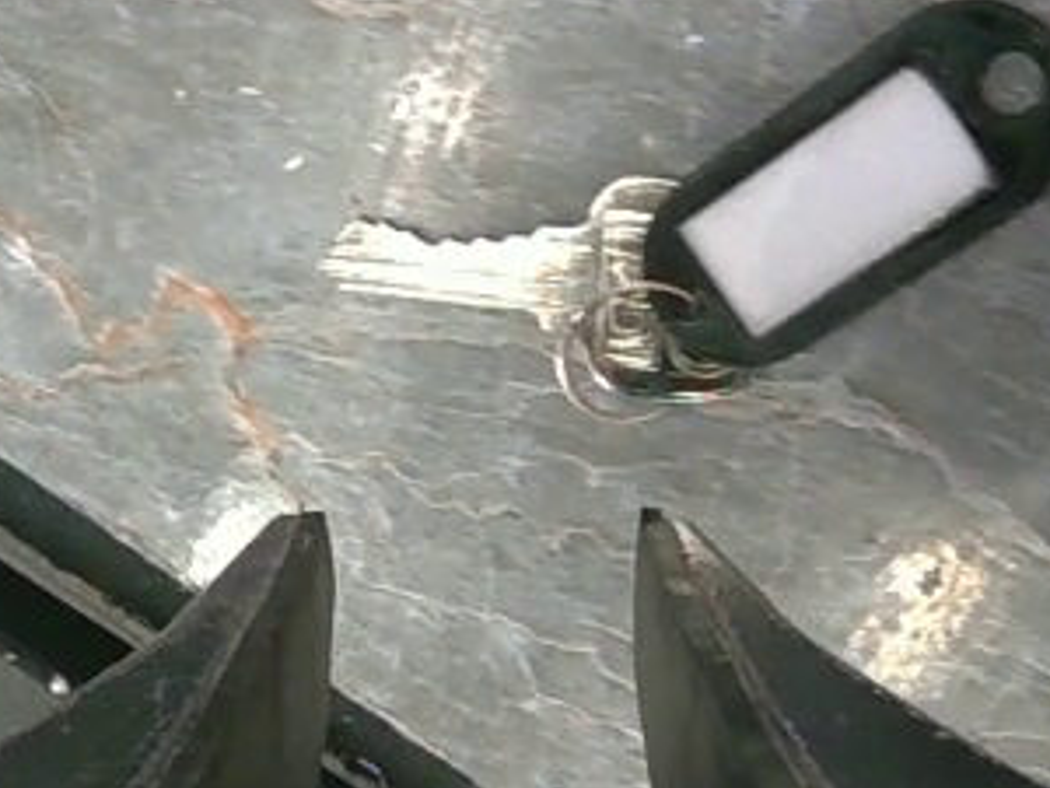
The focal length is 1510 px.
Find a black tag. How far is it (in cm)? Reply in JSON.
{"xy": [740, 250], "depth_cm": 16.1}
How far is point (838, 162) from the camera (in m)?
0.153
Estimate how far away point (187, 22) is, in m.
0.178
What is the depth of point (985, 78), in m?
0.147
